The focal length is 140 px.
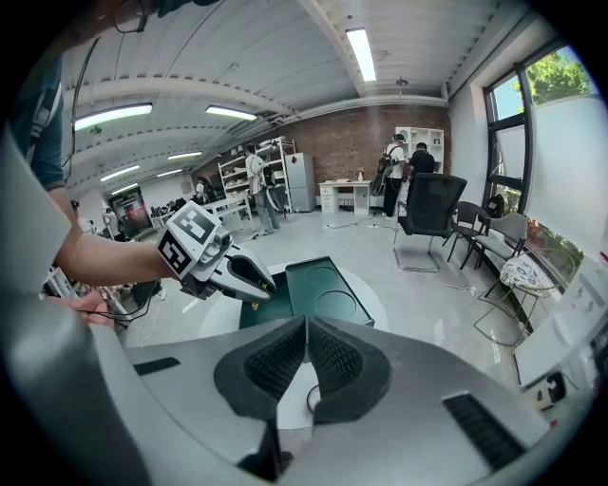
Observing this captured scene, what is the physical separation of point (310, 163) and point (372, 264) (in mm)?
3576

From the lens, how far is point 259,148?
399.4 centimetres

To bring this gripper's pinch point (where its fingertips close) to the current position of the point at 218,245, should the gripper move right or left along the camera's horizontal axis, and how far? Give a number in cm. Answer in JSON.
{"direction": "left", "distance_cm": 12.7}

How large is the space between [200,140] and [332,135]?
15.428 feet

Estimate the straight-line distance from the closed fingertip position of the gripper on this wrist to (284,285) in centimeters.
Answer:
34.8

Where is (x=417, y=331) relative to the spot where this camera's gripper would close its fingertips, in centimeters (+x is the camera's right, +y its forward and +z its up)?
(90.2, 76.3, -64.0)

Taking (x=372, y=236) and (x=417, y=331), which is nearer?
(x=417, y=331)

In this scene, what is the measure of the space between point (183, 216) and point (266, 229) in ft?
10.133

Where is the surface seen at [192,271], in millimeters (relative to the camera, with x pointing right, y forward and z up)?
(-152, 163, -35)

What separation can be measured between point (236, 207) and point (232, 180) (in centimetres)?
312.0

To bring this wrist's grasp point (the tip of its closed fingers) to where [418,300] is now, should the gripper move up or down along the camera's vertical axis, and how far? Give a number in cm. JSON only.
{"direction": "down", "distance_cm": 47.8}

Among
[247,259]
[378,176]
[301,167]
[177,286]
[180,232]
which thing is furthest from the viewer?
[301,167]

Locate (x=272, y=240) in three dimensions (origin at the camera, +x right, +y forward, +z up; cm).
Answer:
(-66.1, 282.3, 8.6)

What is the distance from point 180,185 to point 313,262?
29.298 ft

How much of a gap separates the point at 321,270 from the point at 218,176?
701.1 centimetres

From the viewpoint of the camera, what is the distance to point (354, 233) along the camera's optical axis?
8.582ft

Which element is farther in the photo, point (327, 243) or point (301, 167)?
point (301, 167)

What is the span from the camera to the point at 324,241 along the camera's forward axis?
2.465 meters

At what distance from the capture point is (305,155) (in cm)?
368.2

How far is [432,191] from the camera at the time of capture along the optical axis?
1.045 meters

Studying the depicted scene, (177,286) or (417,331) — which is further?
(177,286)

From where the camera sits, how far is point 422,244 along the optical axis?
6.320 ft

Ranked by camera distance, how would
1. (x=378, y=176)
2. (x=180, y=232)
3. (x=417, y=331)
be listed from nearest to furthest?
(x=180, y=232) < (x=417, y=331) < (x=378, y=176)

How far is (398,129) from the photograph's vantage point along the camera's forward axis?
2.489 m

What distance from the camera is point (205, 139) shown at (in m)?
3.983

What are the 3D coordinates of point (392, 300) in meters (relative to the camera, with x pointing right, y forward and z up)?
(0.832, 1.196, -0.528)

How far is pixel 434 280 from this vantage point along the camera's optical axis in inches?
49.83
